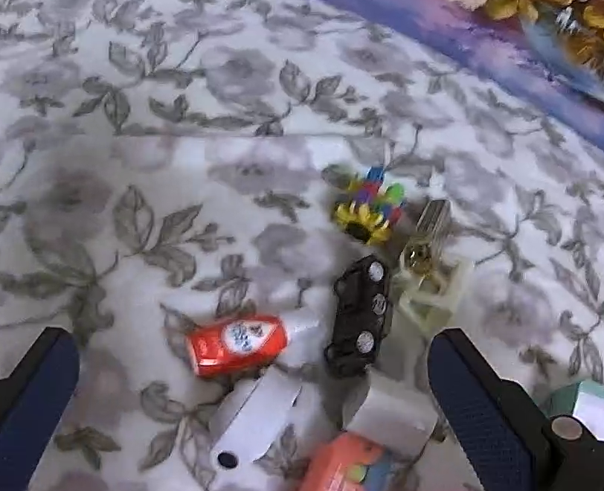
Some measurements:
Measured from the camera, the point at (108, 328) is 0.240 m away.
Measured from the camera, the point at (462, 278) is 0.268 m away.
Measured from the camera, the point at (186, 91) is 0.339 m away.
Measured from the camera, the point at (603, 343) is 0.304 m away.
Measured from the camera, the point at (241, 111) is 0.338 m away.
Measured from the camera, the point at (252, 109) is 0.342 m away.
